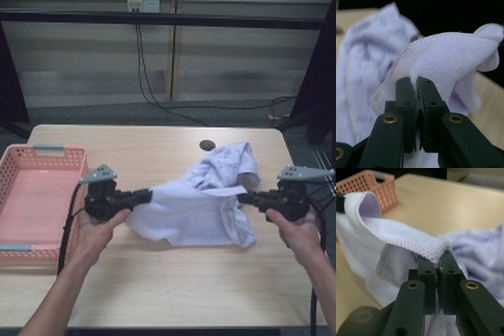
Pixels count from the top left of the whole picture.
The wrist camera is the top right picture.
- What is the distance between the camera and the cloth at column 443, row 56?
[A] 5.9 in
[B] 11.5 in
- A
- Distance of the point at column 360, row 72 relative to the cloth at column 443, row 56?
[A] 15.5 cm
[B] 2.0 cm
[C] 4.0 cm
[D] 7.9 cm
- A
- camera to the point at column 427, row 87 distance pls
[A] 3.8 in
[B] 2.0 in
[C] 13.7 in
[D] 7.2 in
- A
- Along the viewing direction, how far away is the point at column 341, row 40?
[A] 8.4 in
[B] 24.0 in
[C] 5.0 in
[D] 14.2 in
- D
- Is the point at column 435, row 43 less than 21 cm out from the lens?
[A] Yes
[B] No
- A
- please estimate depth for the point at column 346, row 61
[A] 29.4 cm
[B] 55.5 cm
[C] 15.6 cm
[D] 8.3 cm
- A
